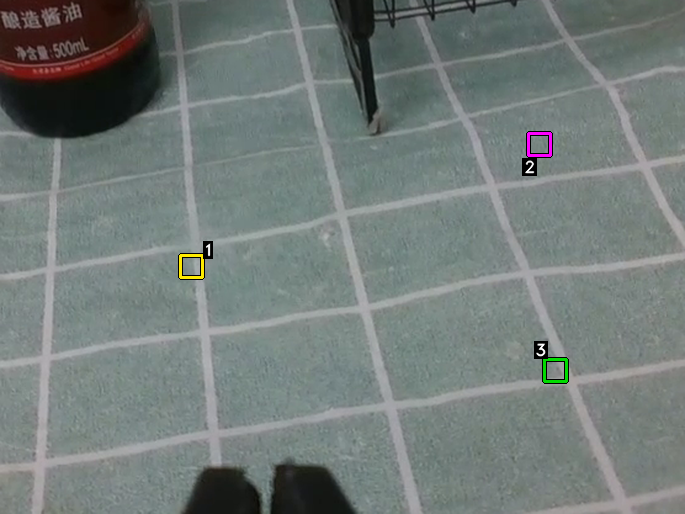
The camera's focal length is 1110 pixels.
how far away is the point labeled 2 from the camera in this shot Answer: approx. 37.8 cm
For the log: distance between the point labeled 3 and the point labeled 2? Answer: approx. 10.0 cm
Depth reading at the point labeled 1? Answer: approx. 34.2 cm
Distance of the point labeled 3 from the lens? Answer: approx. 30.5 cm
